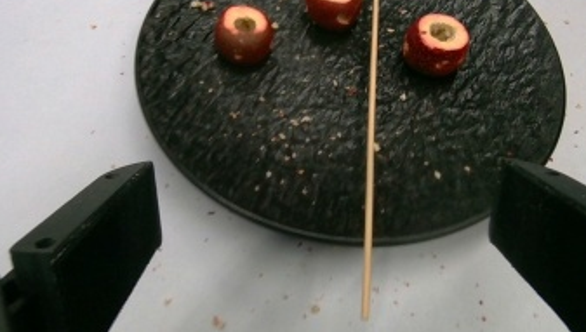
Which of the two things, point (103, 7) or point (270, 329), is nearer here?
point (270, 329)

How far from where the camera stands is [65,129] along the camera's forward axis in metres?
0.185

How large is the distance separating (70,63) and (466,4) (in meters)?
0.225

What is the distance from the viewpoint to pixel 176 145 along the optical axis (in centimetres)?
15.8

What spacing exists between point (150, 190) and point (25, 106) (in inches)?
5.92

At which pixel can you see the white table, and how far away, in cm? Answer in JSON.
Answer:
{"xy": [21, 58], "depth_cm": 20.5}

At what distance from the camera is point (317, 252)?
0.162m

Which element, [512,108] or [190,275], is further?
[512,108]

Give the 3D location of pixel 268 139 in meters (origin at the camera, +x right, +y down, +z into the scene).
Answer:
(-0.011, -0.012, 0.171)

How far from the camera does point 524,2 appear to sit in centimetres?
20.4

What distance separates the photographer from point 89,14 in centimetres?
22.1

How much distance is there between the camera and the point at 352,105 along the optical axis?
18.6cm

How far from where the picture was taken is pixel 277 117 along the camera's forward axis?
0.179 metres

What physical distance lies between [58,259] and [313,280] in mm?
113

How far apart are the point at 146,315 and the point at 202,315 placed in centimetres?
2.2

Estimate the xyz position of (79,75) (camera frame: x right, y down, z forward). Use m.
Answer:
(-0.116, -0.049, 0.201)

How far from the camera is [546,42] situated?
0.628 ft

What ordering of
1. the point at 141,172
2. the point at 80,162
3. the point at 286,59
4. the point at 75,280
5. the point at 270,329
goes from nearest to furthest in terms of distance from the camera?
1. the point at 75,280
2. the point at 141,172
3. the point at 270,329
4. the point at 80,162
5. the point at 286,59

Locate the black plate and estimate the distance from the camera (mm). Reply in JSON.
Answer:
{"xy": [473, 162], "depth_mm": 165}
